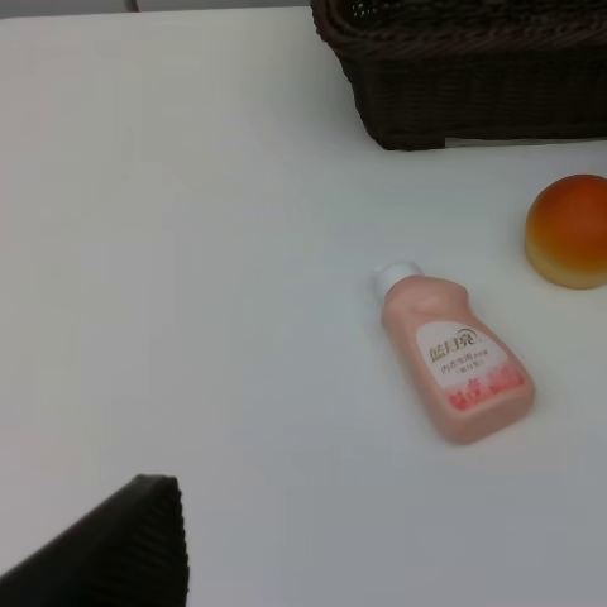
- Tell me the distance from the viewpoint to the pink bottle. I need it in cm. Just the number.
= 40.5
- How far is the peach-like fruit from where the picture was taken (cm)? Just the number.
= 44.8
- Jaw opening for the pink bottle (cm)? Just the number.
= 5.0
